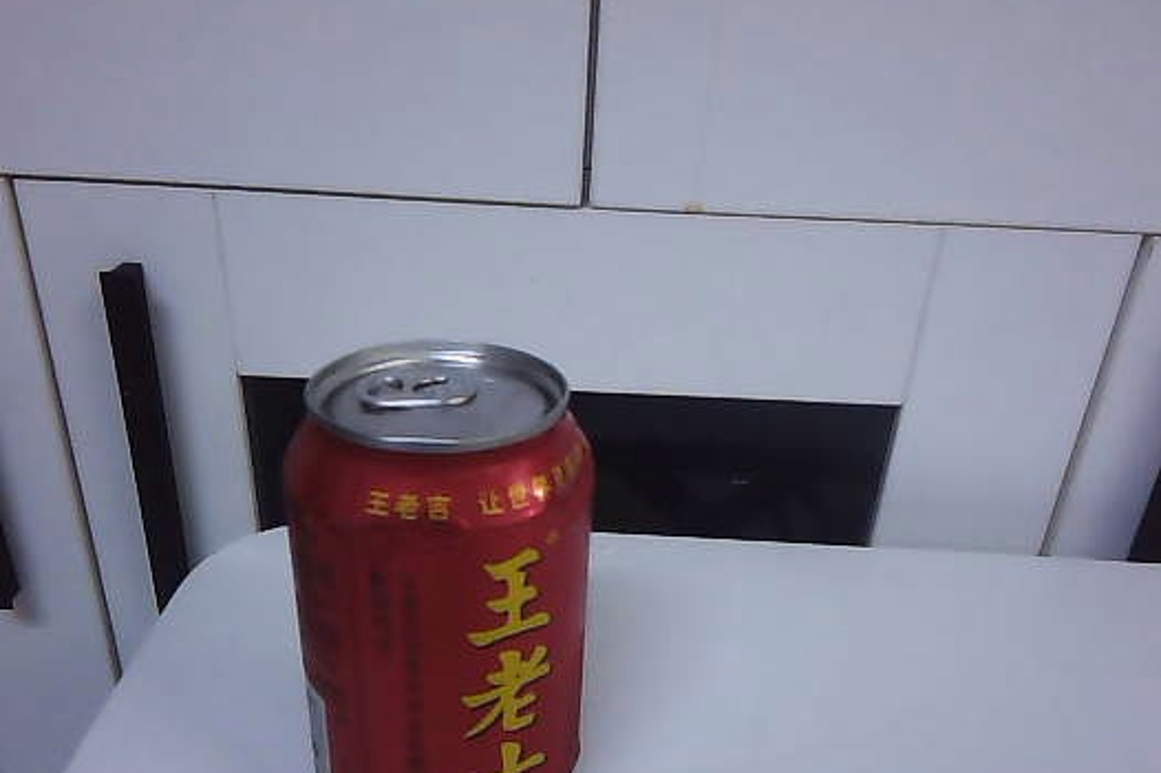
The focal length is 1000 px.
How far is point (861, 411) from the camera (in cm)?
38.8
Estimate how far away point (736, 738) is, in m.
0.281
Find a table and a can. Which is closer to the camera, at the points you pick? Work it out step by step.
Table: pixel (875, 747), depth ≈ 28.1 cm
Can: pixel (442, 612), depth ≈ 19.4 cm
Compare the depths: 19.4 < 28.1
Closer to the camera: can
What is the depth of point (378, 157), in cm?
34.3
